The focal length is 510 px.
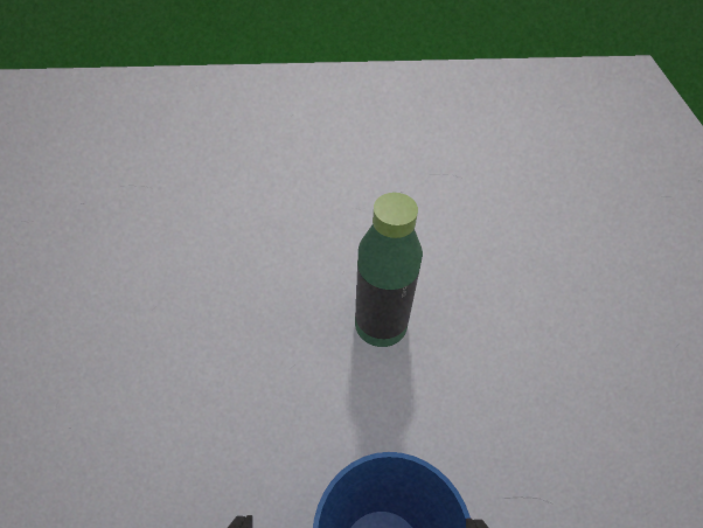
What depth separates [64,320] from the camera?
0.46 meters

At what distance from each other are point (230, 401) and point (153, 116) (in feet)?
1.31

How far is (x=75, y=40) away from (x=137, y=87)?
1.84 metres

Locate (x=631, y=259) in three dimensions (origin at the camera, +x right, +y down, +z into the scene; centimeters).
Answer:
(28.4, -0.4, 51.1)

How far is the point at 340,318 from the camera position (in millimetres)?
465

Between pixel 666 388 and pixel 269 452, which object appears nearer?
pixel 269 452

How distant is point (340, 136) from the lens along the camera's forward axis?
619 millimetres

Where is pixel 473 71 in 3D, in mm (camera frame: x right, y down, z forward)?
(170, -267, 705)

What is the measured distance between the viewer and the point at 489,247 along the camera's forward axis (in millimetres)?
518

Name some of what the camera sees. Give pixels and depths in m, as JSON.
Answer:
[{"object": "cup", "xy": [390, 508], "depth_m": 0.358}, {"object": "bottle", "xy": [388, 271], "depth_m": 0.360}]

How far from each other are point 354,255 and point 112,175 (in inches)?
11.53

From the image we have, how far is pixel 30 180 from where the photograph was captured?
0.56 m

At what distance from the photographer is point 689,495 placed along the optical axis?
0.38 meters

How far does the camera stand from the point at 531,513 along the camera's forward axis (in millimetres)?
368

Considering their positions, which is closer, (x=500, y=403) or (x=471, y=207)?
(x=500, y=403)

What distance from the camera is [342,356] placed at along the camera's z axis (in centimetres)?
44.1

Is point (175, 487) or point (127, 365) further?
point (127, 365)

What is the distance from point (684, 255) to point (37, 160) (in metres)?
0.71
